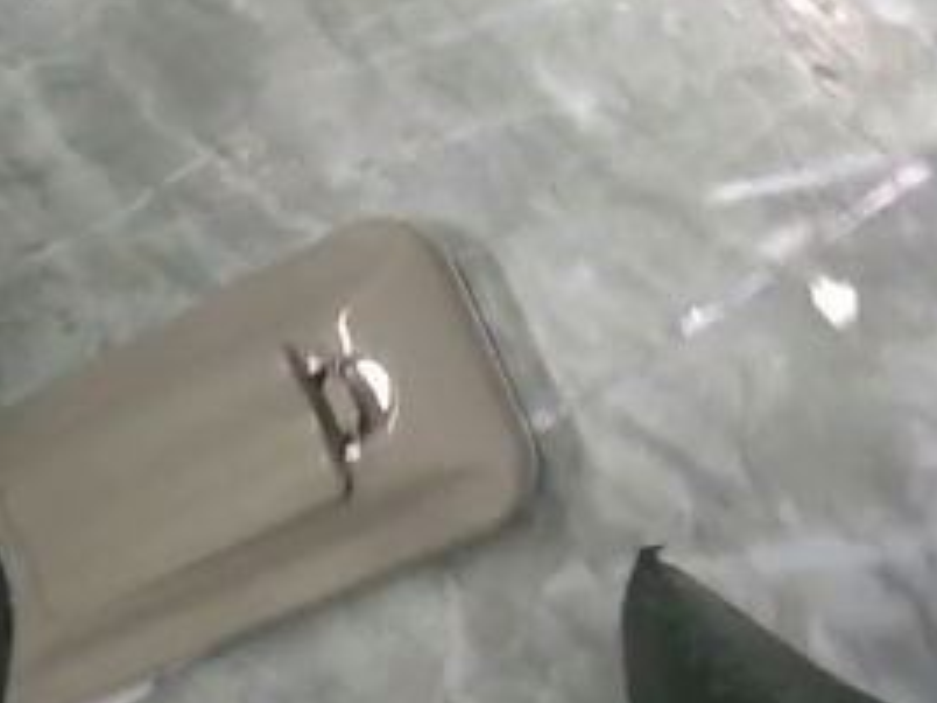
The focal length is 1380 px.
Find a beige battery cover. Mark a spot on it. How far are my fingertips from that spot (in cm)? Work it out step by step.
Where the fingertips would meet: at (307, 598), depth ≈ 14.9 cm
Beige battery cover: at (312, 435), depth ≈ 19.9 cm
Ahead = object depth − fingertip depth = 19.9 − 14.9 = 5.0 cm
Right of the fingertips ≈ -0.1 cm
Down from the fingertips ≈ -1.7 cm
Total distance = √(ahead² + right² + down²) = √(5.0² + (-0.1)² + (-1.7)²) = 5.3 cm
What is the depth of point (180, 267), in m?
0.228
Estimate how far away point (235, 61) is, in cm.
22.2
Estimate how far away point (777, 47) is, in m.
0.195
